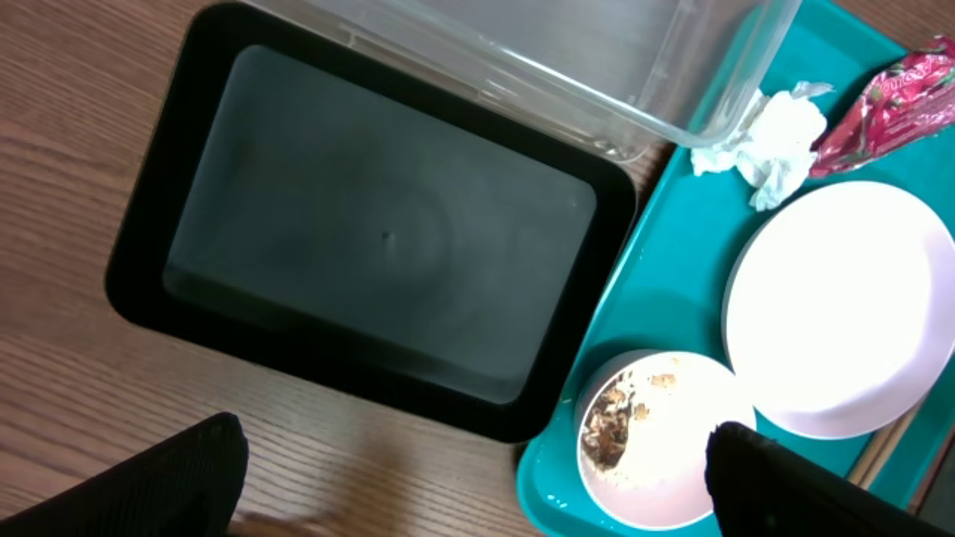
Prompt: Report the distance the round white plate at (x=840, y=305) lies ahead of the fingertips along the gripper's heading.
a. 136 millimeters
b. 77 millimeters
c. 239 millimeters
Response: c

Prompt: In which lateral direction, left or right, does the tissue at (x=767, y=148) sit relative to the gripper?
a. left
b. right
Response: b

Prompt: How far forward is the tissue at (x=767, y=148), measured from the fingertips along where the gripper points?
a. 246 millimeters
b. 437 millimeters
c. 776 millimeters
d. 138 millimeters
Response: a

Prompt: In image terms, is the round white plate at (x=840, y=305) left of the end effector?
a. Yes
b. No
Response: b

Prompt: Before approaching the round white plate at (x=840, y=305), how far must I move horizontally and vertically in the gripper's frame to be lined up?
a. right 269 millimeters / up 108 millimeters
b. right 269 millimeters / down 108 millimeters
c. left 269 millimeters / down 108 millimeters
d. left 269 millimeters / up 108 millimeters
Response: b

